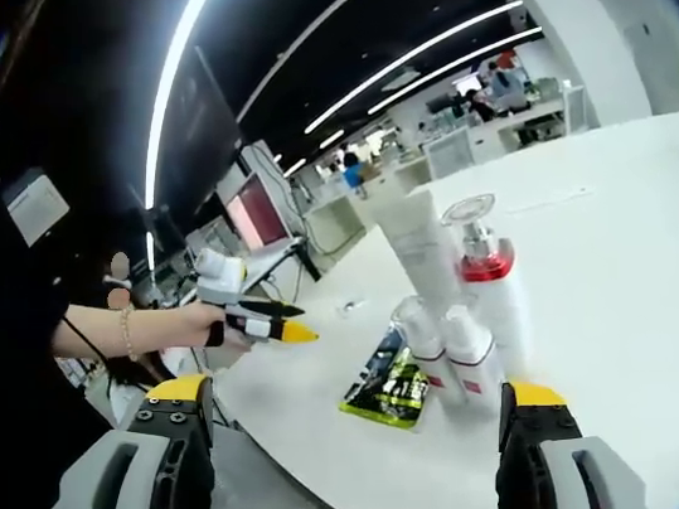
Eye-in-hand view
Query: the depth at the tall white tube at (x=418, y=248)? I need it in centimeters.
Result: 19.4 cm.
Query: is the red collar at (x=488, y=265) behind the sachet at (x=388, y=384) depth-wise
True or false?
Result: False.
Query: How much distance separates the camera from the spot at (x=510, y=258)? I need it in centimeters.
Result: 15.4 cm.
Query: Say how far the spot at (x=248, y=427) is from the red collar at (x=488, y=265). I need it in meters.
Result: 0.392 m.
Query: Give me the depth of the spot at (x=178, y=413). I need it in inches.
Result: 2.6 in.
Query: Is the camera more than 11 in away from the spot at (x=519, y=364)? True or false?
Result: False.
